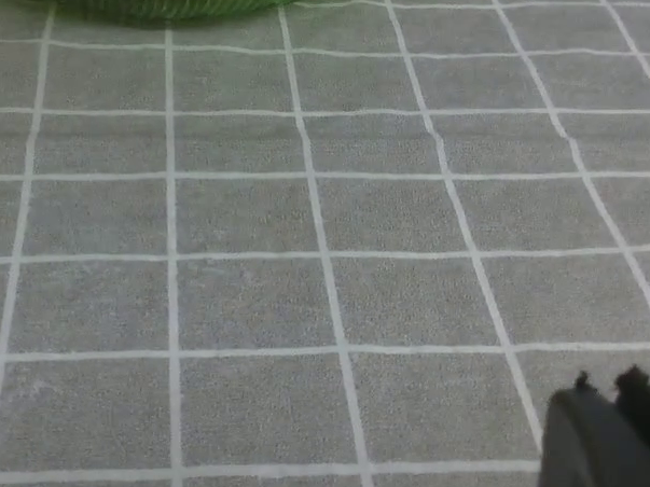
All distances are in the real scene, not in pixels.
- direct distance the point at (x=75, y=47)–the point at (x=396, y=446): 0.213 metres
- nearer the camera, the point at (x=75, y=47) or the point at (x=562, y=357): the point at (x=562, y=357)
- the point at (x=396, y=446) range from camera: 0.260 metres
- farther from lens, the point at (x=393, y=276) or the point at (x=320, y=25): the point at (x=320, y=25)
